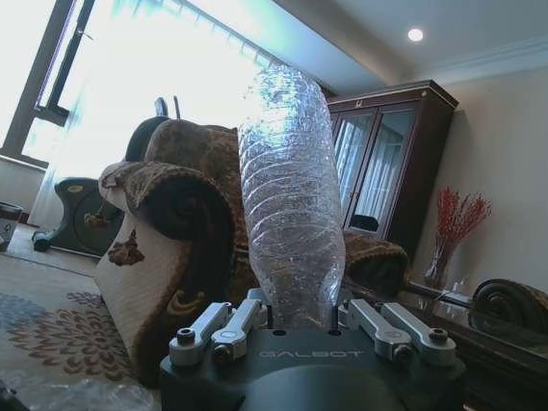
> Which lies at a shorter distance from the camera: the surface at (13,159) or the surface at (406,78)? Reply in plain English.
The nearer one is the surface at (13,159).
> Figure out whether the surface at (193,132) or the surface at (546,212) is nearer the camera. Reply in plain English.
The surface at (193,132) is closest.
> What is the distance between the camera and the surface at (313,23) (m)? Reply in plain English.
Depth: 3.22 m.
